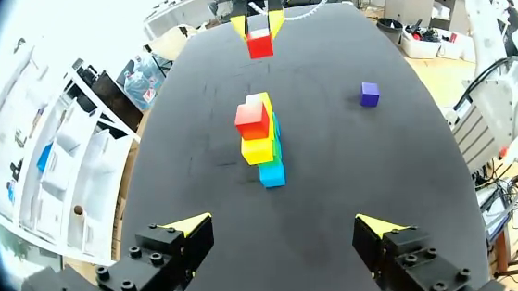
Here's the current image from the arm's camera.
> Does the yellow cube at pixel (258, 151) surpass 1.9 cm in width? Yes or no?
yes
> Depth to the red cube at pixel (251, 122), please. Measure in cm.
About 19.9 cm.
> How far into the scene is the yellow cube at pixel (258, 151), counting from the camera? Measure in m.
The depth is 0.215 m.
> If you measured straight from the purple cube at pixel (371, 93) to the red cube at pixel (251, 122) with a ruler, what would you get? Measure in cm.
My estimate is 22.2 cm.
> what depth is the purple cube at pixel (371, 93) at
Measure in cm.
Roughly 30.3 cm.
